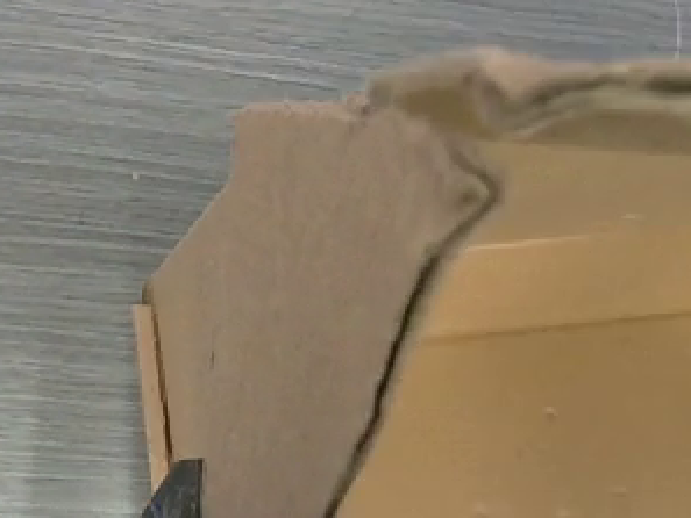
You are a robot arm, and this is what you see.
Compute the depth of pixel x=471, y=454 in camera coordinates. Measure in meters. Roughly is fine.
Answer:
0.32
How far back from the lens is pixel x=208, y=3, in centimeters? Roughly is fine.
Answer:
33
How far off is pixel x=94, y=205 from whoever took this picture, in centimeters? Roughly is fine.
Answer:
32
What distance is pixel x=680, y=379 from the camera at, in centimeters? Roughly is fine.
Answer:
35
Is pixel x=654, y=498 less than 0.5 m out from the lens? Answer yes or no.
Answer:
yes
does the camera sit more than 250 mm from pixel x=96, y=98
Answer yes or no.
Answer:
yes
